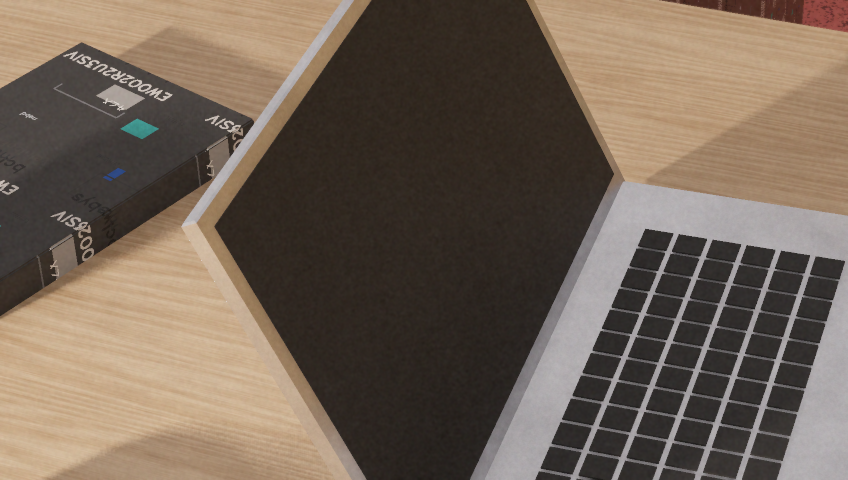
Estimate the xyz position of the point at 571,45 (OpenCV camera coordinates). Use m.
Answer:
(0.094, -0.124, 1.447)

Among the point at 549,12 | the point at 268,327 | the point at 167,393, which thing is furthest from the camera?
the point at 549,12

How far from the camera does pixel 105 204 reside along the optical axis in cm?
128.4

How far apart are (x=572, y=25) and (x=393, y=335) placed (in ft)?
1.518

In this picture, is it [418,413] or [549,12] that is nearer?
[418,413]

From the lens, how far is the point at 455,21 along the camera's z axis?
1.171m

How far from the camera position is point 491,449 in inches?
43.75

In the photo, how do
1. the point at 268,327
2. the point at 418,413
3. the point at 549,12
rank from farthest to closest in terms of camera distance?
the point at 549,12 > the point at 418,413 > the point at 268,327

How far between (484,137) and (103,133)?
28.1 cm

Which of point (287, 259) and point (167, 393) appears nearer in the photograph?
point (287, 259)

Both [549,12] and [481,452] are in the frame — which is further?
[549,12]

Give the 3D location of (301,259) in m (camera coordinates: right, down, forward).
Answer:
(-0.054, 0.009, 1.005)

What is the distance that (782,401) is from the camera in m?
1.137

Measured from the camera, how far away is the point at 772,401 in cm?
113.7

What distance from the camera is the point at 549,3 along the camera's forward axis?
1.491 m

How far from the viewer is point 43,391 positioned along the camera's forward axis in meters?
1.186

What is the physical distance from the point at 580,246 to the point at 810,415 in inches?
6.85

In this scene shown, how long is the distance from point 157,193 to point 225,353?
0.462 feet

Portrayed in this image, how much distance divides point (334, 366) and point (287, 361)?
35 millimetres

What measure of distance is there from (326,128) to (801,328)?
295 millimetres

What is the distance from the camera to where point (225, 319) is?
1230 mm

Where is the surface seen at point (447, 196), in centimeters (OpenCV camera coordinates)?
(1.2, -2.2, 112.6)

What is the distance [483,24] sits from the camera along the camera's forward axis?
1196 millimetres
